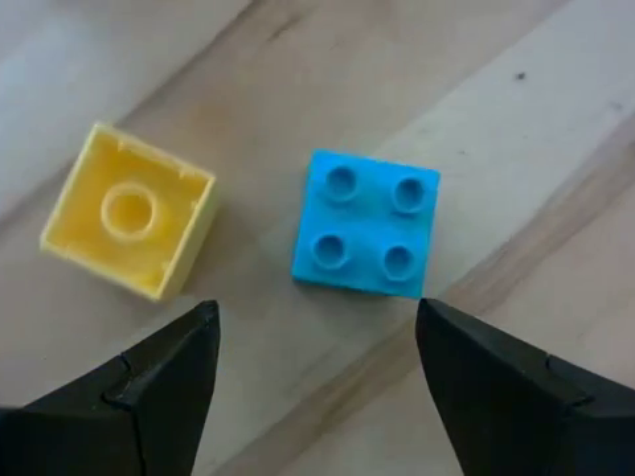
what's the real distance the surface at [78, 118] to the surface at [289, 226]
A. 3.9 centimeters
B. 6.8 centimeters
B
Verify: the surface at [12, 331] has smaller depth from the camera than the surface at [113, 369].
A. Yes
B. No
B
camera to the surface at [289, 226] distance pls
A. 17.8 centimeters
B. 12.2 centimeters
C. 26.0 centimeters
B
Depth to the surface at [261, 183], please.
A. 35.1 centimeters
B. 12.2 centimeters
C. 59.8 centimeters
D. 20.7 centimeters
B
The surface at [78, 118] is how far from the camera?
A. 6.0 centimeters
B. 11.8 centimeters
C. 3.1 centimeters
B
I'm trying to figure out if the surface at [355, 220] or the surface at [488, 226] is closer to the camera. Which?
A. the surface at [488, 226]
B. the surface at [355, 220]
B
